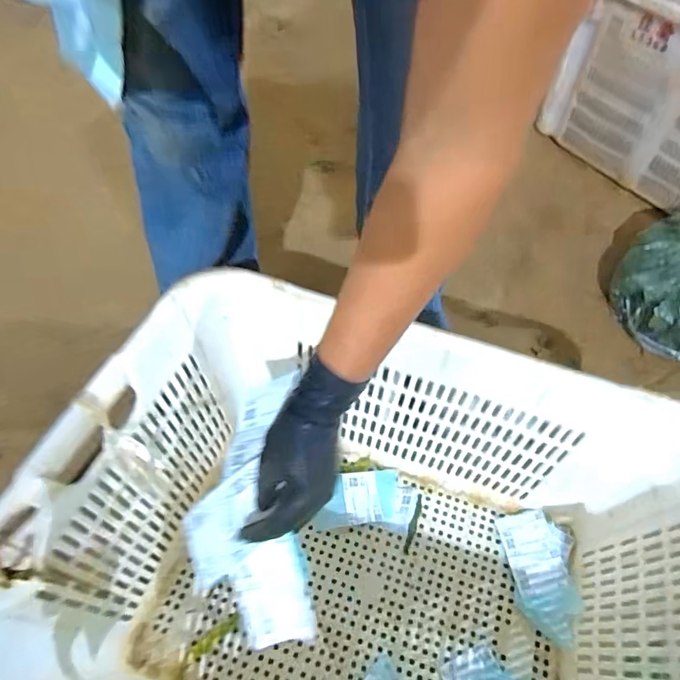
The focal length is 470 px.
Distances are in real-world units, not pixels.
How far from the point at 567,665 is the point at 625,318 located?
0.610 meters

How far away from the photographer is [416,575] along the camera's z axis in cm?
62.1

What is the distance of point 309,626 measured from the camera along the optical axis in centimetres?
38.9

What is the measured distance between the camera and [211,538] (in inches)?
16.36

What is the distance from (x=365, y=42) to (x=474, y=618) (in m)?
0.681

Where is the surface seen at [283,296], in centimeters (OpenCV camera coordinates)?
(-6.1, -4.7, 52.2)

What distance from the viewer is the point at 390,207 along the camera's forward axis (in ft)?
0.975

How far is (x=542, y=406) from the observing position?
51.1 centimetres

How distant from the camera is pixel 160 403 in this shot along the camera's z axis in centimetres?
52.5

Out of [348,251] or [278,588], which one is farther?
[348,251]

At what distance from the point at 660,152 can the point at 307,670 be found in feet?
3.859

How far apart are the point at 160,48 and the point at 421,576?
0.678 m

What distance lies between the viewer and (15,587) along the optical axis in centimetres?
38.1

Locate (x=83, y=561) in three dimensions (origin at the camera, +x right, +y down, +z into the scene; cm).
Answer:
(-25.1, 21.8, 46.7)

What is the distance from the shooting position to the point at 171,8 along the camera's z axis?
44.9 centimetres

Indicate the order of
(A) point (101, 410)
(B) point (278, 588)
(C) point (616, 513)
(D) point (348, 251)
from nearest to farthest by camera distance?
(B) point (278, 588) → (A) point (101, 410) → (C) point (616, 513) → (D) point (348, 251)

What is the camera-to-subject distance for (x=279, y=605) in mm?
400

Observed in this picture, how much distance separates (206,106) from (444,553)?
627mm

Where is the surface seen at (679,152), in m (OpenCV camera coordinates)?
(0.714, -0.393, 0.989)

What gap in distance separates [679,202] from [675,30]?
0.343m

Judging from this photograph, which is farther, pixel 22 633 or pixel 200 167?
pixel 200 167

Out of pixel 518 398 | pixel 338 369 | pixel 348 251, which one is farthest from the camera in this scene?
pixel 348 251

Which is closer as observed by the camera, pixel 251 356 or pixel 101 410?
pixel 101 410
